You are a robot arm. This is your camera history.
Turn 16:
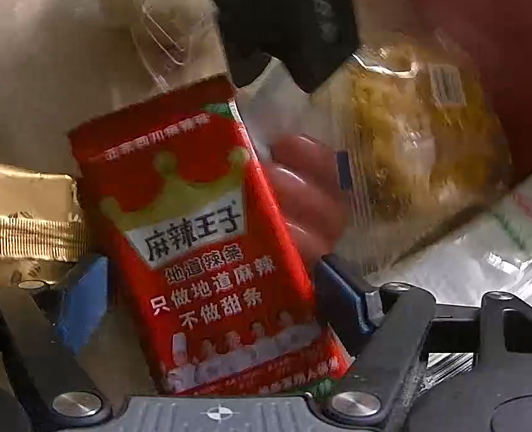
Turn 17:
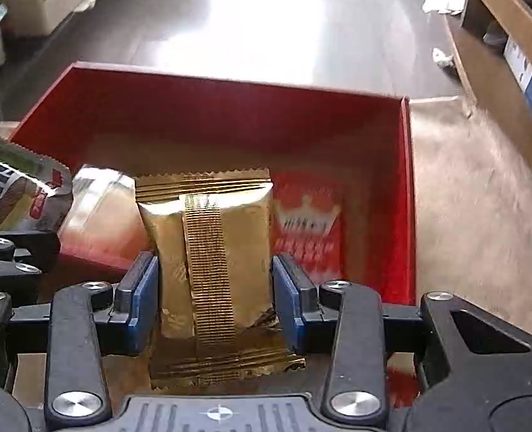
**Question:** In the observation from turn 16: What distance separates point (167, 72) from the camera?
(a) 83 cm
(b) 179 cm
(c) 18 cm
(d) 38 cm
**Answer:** c

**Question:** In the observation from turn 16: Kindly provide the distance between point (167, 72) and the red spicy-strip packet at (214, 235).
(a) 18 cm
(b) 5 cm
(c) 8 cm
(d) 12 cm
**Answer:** c

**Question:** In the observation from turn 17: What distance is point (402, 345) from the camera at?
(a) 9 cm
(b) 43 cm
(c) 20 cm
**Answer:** a

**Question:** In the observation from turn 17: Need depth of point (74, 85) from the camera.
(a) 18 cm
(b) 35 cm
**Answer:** b

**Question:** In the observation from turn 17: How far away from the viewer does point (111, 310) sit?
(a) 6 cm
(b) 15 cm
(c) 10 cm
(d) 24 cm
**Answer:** c

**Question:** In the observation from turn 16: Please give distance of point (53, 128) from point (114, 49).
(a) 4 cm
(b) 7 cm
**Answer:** a

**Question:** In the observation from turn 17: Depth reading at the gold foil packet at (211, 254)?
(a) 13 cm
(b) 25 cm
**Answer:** a

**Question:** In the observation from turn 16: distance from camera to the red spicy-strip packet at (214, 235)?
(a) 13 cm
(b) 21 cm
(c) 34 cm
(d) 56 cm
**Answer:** a

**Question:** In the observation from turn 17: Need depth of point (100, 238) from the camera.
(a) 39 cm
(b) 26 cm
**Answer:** b

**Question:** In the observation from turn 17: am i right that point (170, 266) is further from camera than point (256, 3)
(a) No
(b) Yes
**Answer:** a

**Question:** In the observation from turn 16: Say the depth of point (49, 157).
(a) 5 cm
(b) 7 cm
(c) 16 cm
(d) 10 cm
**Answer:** c

